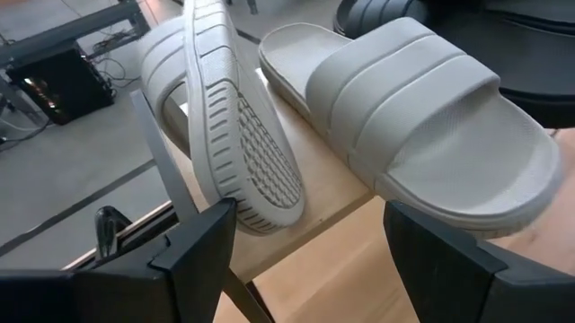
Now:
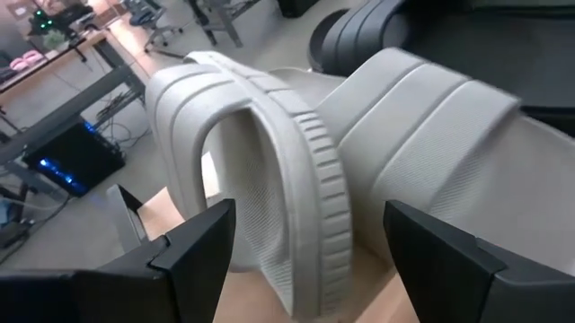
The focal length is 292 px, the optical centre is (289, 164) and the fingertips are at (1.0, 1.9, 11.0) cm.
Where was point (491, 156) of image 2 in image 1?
[465, 118]
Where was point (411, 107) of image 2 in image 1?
[413, 64]
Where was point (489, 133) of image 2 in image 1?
[465, 96]
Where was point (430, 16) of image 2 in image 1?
[447, 7]
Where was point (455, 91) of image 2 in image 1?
[450, 60]
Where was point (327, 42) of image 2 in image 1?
[356, 9]
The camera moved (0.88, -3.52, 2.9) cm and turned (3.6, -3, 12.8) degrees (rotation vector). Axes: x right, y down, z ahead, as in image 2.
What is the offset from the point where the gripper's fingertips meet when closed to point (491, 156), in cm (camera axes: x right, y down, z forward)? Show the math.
Match in image 1: (465, 118)
Lens distortion: small
With the camera's turn undone = (465, 118) rotated by (-3.6, 3, -12.8) degrees = (471, 95)
Parallax in y = 95 - 156 = -61 px
Pixels from centre = 95 - 164 = -69 px
Depth = (focal length · move down - pixels from centre · move ahead) / parallax = (292 · (-3.52) - (-69) · 2.9) / (-61) = (-1027.84 - (-200.1)) / (-61) = -827.74 / (-61) = 13.6 cm
Right of the camera = (x - centre x) · depth / focal length = (491 - 289) · 13.6 / 292 = 9.4 cm
Down from the camera = (y - centre y) · depth / focal length = (156 - 164) · 13.6 / 292 = -0.4 cm
Offset = (right, down, depth) - fingertips = (9.4, -0.4, 13.6) - (1.0, 1.9, 11.0) = (8.4, -2.3, 2.6) cm
Would the fingertips close on that exact spot? no
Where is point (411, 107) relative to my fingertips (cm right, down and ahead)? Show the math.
Match in image 1: (413, 64)
Lens distortion: small
With the camera's turn undone = (413, 64) rotated by (-3.6, 3, -12.8) degrees = (405, 56)
Parallax in y = 56 - 107 = -51 px
Pixels from centre = 56 - 164 = -108 px
Depth = (focal length · move down - pixels from centre · move ahead) / parallax = (292 · (-3.52) - (-108) · 2.9) / (-51) = (-1027.84 - (-313.2)) / (-51) = -714.64 / (-51) = 14.0 cm
Right of the camera = (x - centre x) · depth / focal length = (411 - 289) · 14.0 / 292 = 5.8 cm
Down from the camera = (y - centre y) · depth / focal length = (107 - 164) · 14.0 / 292 = -2.7 cm
Offset = (right, down, depth) - fingertips = (5.8, -2.7, 14.0) - (1.0, 1.9, 11.0) = (4.8, -4.6, 3.0) cm
Would the fingertips close on that exact spot? no
